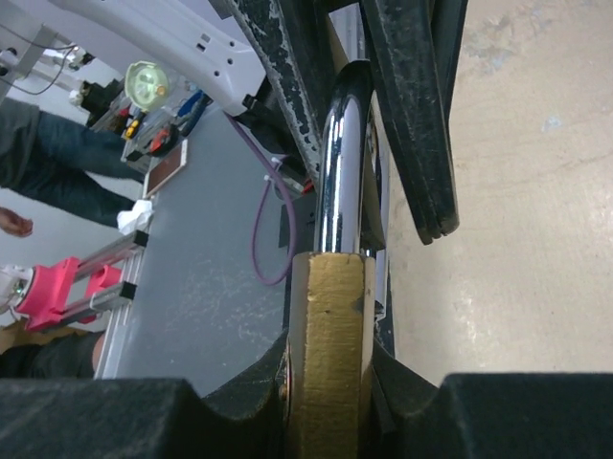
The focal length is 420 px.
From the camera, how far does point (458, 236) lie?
387 mm

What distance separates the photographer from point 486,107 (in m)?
0.421

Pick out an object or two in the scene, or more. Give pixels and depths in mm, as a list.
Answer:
- shackle [341, 163]: 78 mm

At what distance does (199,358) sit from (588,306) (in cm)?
47.2

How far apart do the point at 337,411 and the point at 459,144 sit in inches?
16.15

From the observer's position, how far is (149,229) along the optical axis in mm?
865

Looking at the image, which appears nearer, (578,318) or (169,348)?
(578,318)

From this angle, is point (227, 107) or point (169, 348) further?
point (169, 348)

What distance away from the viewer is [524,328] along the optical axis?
0.315 metres

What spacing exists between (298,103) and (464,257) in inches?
13.10

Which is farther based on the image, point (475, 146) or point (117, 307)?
point (117, 307)

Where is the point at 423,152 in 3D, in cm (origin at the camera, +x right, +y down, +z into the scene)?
(2.2, -1.4, 7.6)

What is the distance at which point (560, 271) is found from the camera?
313 millimetres

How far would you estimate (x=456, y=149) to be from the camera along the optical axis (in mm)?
428

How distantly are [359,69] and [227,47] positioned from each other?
1.269ft

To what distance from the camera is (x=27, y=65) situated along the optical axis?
3.633 ft

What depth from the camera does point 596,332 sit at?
0.920 feet

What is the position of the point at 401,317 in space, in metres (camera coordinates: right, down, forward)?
(0.092, 0.086, 0.396)
